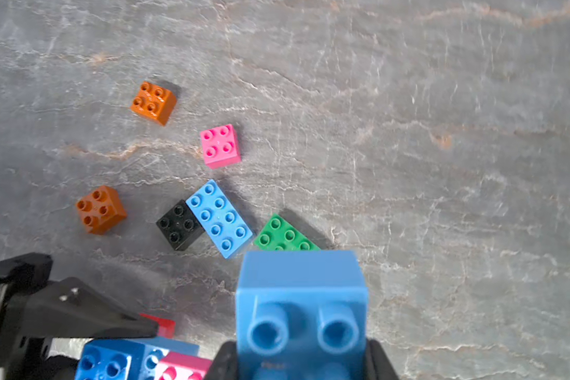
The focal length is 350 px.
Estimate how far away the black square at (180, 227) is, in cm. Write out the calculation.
Physical span ≈ 3.5 cm
Endpoints: (168, 211), (191, 242)
Apparent span = √((191 - 168)² + (242 - 211)²) = 39 px
Distance = focal length × physical span / apparent span = 350 × 3.5 / 39 = 31.4 cm
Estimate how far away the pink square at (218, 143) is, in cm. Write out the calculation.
Physical span ≈ 3.6 cm
Endpoints: (214, 128), (224, 165)
Apparent span = √((224 - 214)² + (165 - 128)²) = 38 px
Distance = focal length × physical span / apparent span = 350 × 3.6 / 38 = 33.2 cm
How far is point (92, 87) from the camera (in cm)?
38.1
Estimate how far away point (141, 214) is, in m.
0.343
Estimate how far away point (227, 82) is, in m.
0.372
